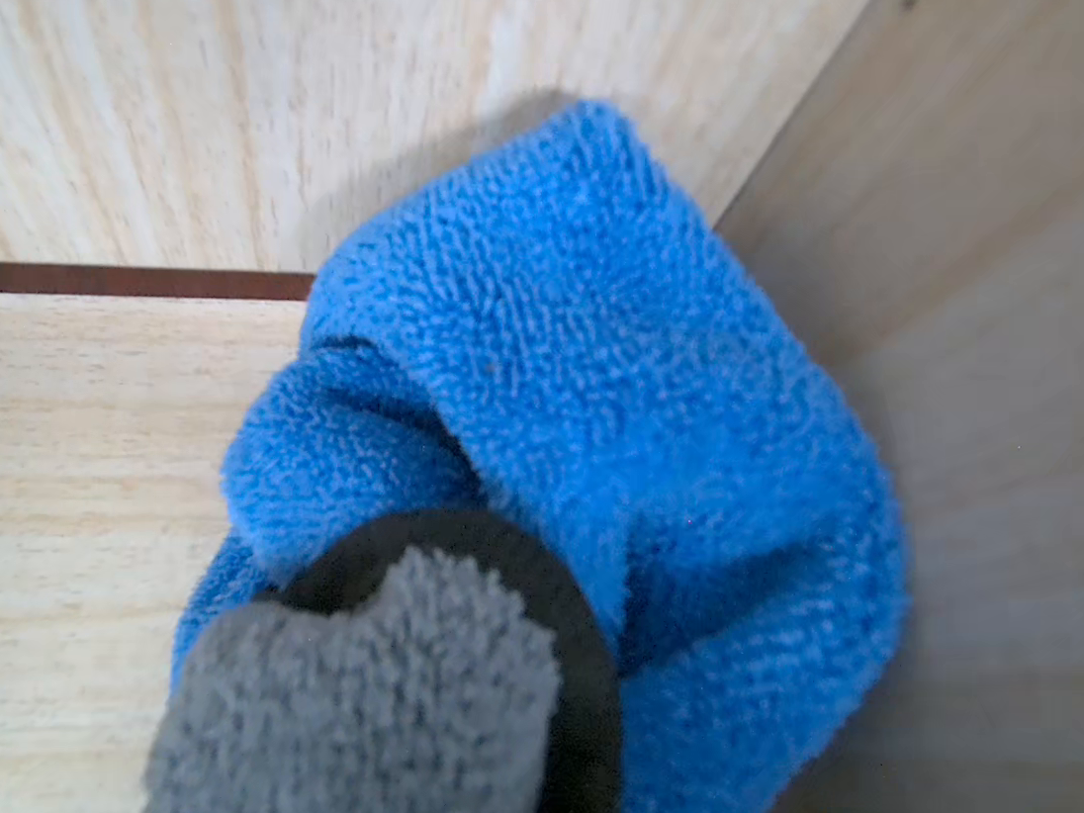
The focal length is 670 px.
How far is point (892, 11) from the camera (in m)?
0.072
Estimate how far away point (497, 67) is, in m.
0.081
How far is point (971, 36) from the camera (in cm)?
6.4
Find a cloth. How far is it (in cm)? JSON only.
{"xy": [553, 367], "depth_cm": 7.2}
